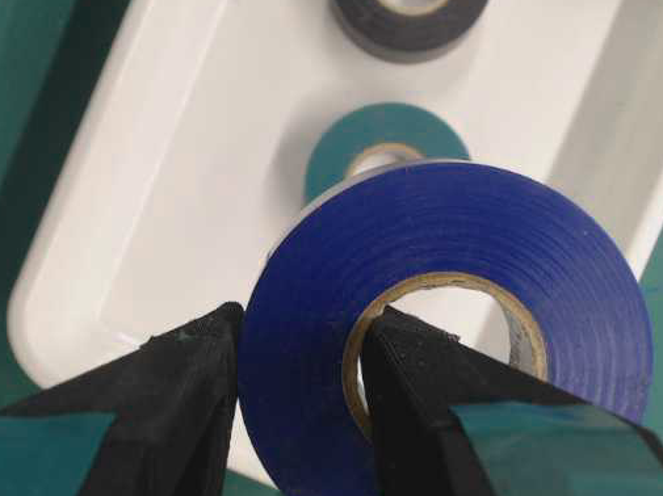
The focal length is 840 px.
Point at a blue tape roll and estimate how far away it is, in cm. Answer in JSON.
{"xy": [389, 227], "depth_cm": 14.3}
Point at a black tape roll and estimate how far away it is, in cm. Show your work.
Position in the image: (401, 34)
Edge pixels: (343, 24), (473, 24)
Size in pixels = 473 - 343 = 130 px
Real size ≈ 5.3 cm
Distance from the camera = focal length × real size / size in pixels = 840 × 5.3 / 130 = 34.2 cm
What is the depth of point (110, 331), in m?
0.370
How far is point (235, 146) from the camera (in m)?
0.365
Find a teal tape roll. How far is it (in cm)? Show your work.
Position in the image: (403, 130)
Edge pixels: (308, 161), (446, 124)
Size in pixels = √((446 - 308)² + (161 - 124)²) = 143 px
Real size ≈ 5.9 cm
Distance from the camera = focal length × real size / size in pixels = 840 × 5.9 / 143 = 34.7 cm
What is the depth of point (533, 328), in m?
0.143
